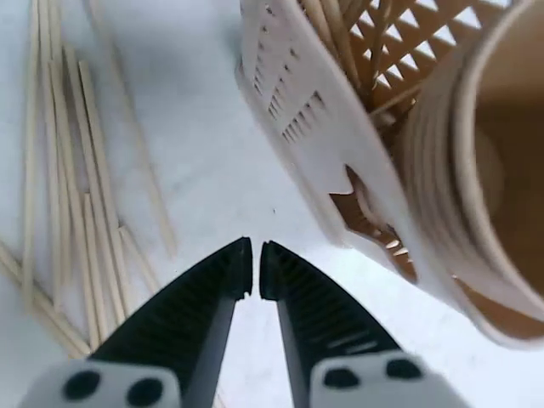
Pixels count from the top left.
measured depth of the point at 404,306 = 25.4 centimeters.
camera-to-point at 386,305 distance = 25.3 centimeters.
the point at 386,305 distance from the point at 337,239 = 5.5 centimeters.
point-to-point distance the point at 4,44–the point at 235,367 = 24.3 centimeters.
point-to-point distance the point at 404,306–the point at 187,118 = 18.6 centimeters.
the point at 145,140 depth value = 23.7 centimeters.
